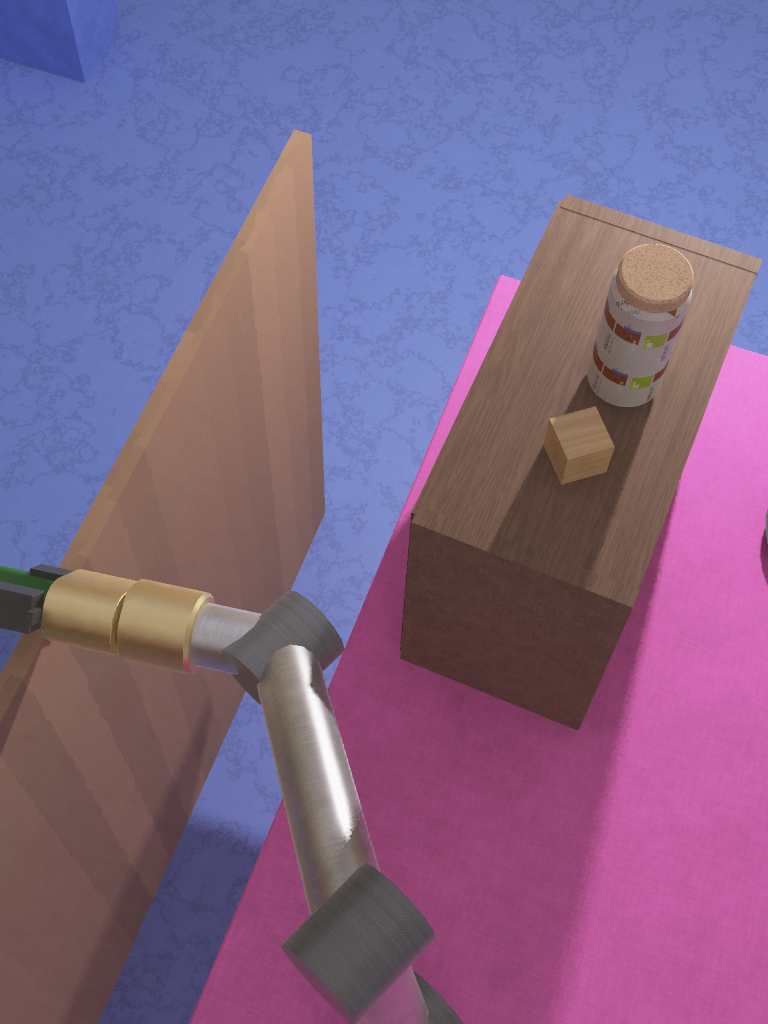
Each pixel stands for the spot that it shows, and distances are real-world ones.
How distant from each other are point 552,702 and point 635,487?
10.32 inches

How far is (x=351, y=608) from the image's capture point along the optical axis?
2166 millimetres

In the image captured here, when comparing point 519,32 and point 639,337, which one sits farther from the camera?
point 519,32

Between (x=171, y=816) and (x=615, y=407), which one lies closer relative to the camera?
(x=615, y=407)

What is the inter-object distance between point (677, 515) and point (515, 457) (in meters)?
0.36

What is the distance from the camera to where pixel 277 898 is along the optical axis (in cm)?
121.8

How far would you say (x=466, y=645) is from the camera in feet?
4.05

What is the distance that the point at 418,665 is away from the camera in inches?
52.10

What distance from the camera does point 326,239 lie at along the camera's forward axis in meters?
2.51

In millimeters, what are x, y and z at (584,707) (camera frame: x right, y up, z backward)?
(182, -177, -1245)

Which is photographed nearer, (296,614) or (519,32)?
(296,614)

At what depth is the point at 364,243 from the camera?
8.230 feet

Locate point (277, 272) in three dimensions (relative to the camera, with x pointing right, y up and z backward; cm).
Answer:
(-11.8, 26.6, -152.7)

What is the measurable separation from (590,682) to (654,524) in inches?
7.14

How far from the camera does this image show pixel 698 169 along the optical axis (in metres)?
2.61

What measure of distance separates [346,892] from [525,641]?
349 mm

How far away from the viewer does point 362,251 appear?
2500mm
